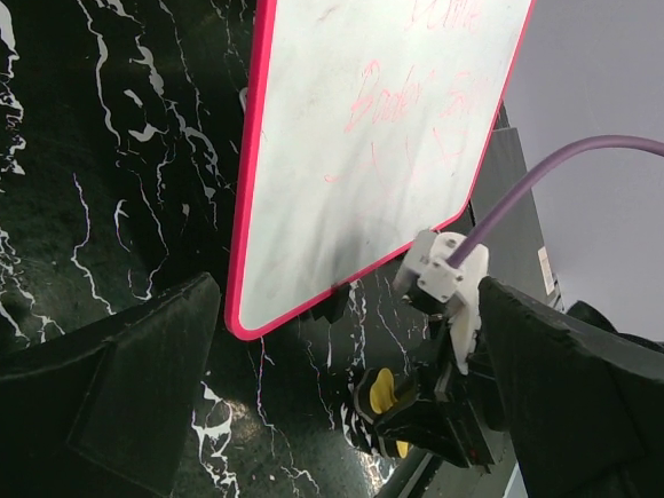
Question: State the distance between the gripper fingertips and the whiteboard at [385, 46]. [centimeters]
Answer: 15.2

